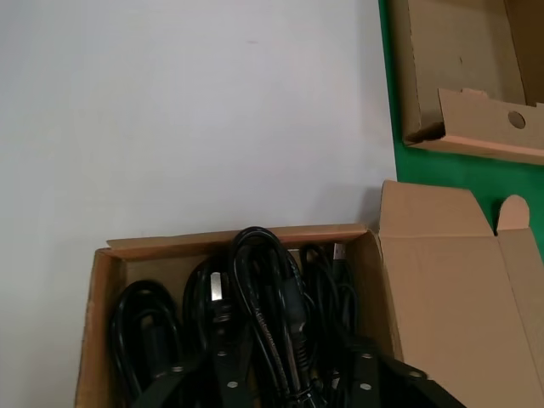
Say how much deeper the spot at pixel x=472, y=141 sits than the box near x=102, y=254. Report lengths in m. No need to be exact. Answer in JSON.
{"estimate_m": 0.09}
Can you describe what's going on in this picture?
An open cardboard box full of bundled black cables sits at the bottom, with dark gripper fingers reaching in over it. Another cardboard box is at the top right, on a green surface. Much of the rest of the view is a plain white surface.
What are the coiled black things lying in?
An open cardboard box
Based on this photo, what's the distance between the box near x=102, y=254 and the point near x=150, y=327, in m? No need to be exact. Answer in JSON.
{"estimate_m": 0.06}
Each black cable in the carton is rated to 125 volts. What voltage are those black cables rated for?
125 volts
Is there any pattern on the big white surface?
No, it's plain apart from a faint mark
